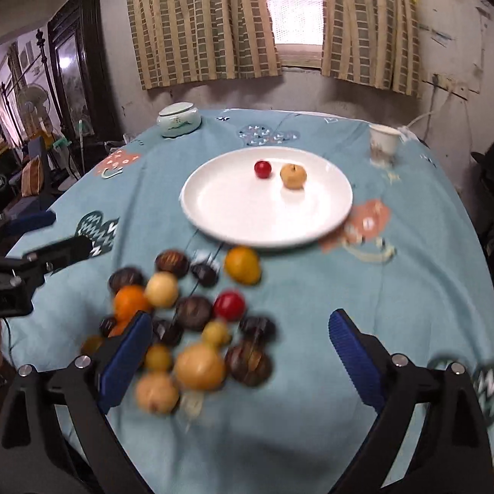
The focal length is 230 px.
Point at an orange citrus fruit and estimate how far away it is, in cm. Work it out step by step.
Pixel: (242, 265)
Edges: (243, 247), (243, 285)
Size in pixels = 285 − 247 = 38 px
True size ≈ 4.1 cm
Depth = focal length × true size / size in pixels = 230 × 4.1 / 38 = 24.8 cm
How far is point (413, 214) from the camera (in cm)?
28.5
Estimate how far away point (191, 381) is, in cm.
16.5
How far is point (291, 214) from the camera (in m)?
0.323
